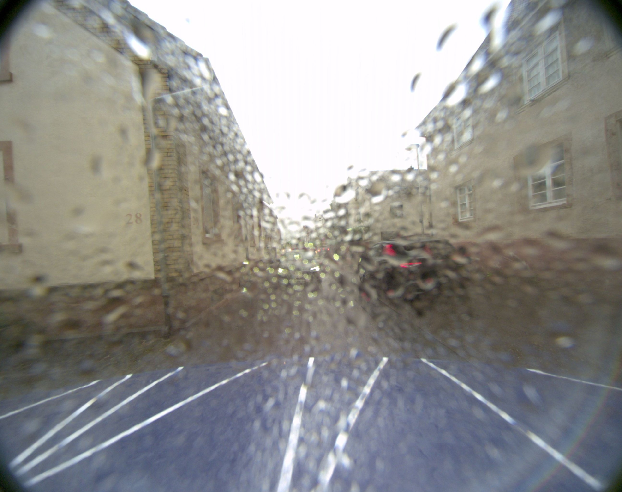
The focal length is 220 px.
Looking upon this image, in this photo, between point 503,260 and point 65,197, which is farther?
point 503,260

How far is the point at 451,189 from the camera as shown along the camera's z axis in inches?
362

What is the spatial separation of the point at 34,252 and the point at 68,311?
1227 mm

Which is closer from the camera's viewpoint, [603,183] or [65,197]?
[65,197]

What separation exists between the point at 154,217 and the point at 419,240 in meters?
11.9

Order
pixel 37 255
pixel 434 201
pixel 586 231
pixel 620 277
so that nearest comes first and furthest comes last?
pixel 37 255
pixel 620 277
pixel 586 231
pixel 434 201

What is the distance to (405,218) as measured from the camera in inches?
852

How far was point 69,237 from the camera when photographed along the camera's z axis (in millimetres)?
4038

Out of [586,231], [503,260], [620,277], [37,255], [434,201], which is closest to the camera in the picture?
[37,255]

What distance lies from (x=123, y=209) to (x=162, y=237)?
910mm

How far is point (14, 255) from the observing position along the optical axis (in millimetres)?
3938

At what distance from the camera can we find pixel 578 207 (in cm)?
503

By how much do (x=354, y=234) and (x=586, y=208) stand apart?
19.4 m

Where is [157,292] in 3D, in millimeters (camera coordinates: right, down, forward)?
(-2844, 803, 4000)

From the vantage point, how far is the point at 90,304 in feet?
13.2

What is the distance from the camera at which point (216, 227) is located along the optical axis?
255 inches

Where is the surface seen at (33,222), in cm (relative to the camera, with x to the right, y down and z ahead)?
(-507, -47, 397)

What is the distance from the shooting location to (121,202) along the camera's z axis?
409 cm

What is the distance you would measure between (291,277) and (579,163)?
814 cm

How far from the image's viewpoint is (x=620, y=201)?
4.37 meters

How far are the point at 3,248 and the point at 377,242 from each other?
832 inches

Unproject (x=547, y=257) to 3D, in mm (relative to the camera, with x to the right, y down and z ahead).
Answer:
(6102, 234, 5653)

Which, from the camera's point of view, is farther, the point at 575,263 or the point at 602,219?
the point at 575,263
